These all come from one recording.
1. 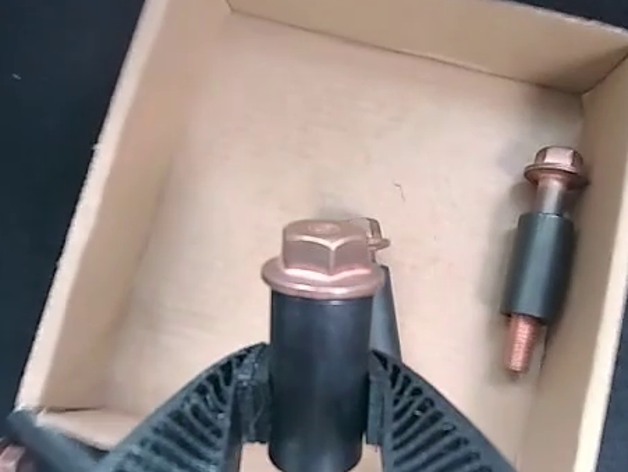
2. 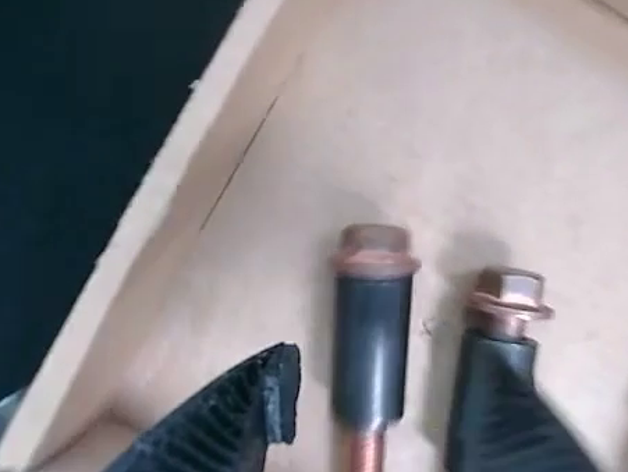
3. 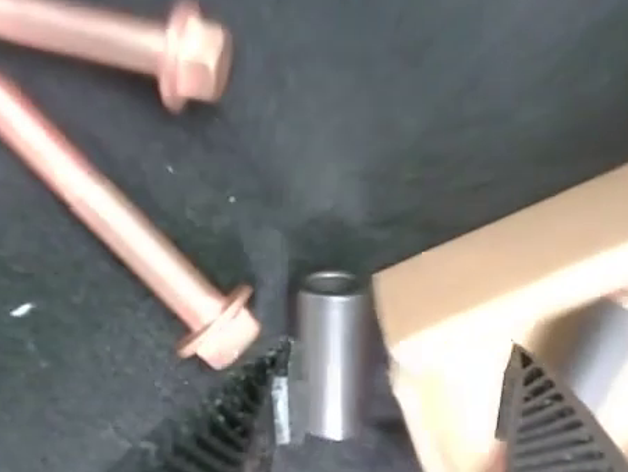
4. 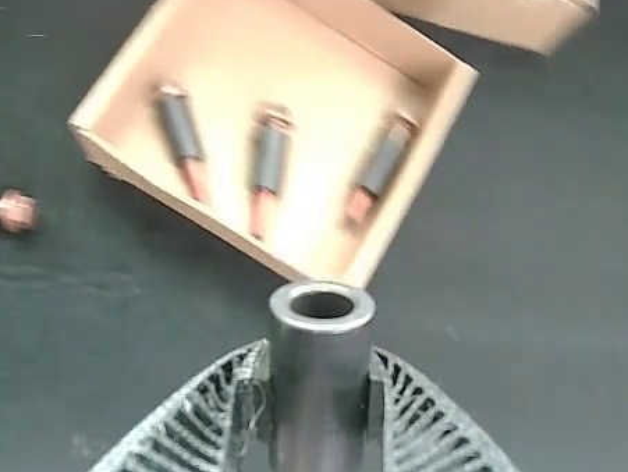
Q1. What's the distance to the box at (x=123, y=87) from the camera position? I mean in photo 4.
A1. 32.3cm

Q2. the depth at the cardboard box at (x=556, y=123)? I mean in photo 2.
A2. 15.3cm

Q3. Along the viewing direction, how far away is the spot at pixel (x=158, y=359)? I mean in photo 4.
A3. 33.1cm

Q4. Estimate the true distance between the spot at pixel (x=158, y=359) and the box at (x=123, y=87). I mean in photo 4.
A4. 14.1cm

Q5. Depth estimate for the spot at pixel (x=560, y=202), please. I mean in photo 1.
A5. 20.4cm

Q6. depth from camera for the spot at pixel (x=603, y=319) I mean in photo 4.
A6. 38.7cm

